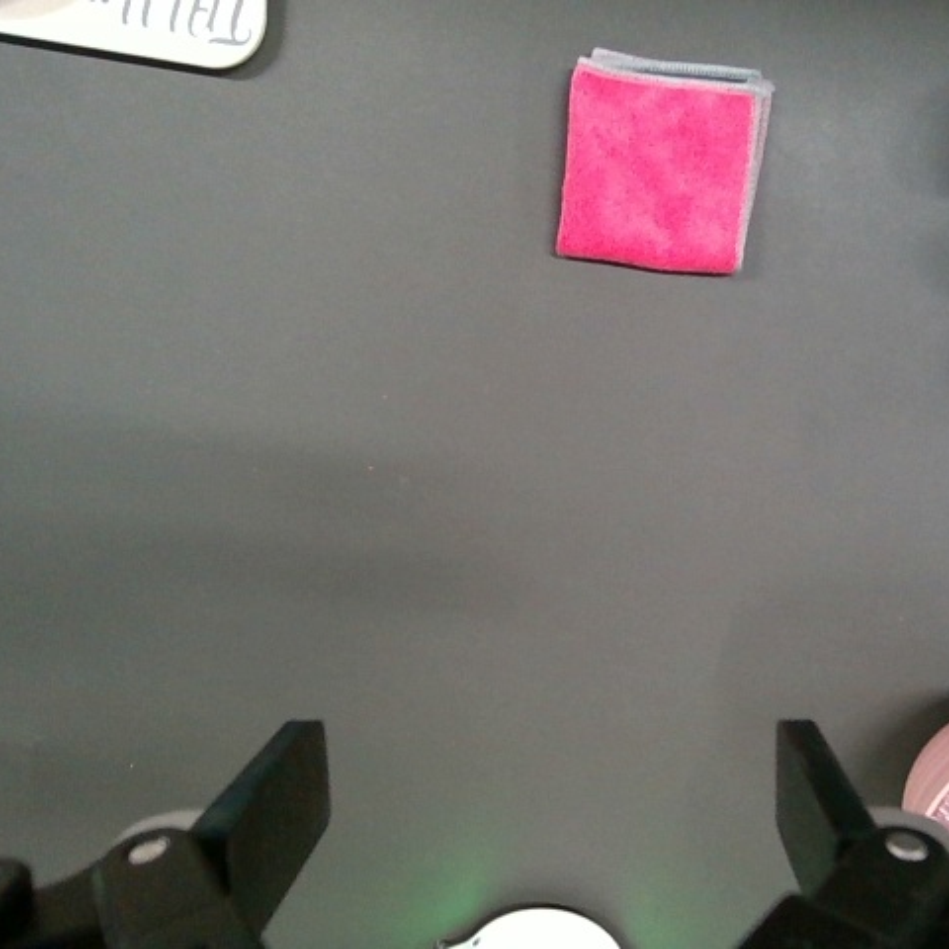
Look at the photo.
spatial distance the white plate at (210,34) to the pink cloth at (667,143) = 29.1 centimetres
the pink cloth at (667,143) camera depth = 47.5 centimetres
the pink cloth at (667,143) span across = 11.8 centimetres
